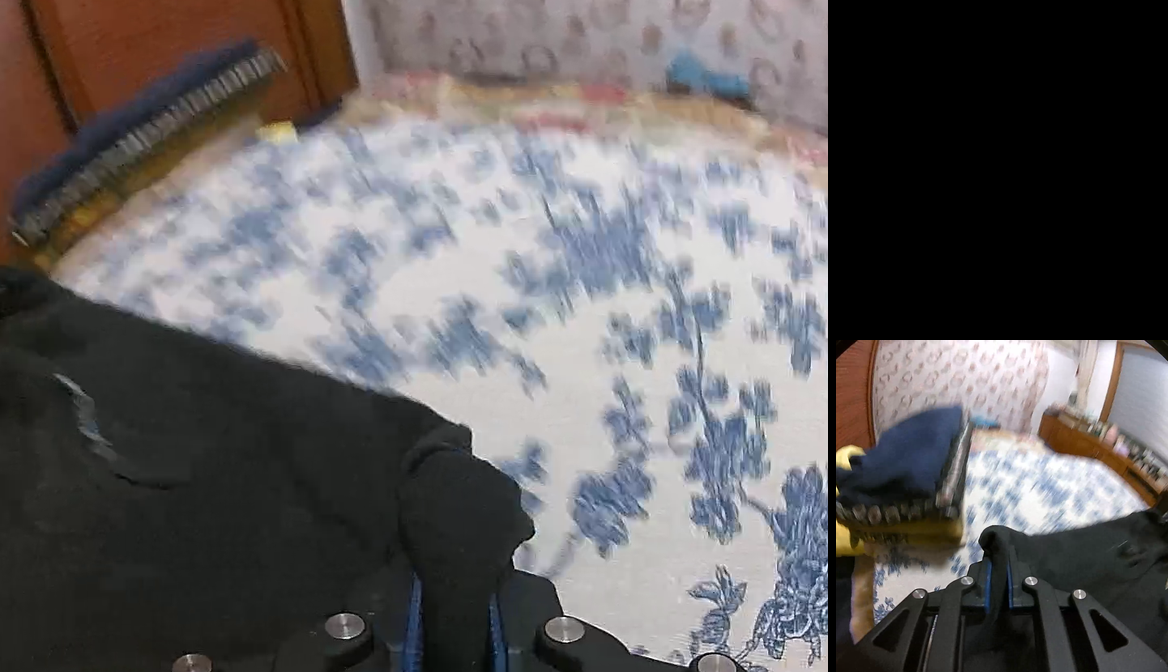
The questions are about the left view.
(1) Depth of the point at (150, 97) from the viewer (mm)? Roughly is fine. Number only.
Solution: 396
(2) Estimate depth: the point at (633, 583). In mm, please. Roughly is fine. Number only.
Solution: 117
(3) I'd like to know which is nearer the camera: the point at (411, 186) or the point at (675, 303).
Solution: point at (675, 303)
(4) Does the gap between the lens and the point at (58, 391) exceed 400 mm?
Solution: no
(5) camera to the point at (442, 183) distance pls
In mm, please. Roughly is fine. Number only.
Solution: 312
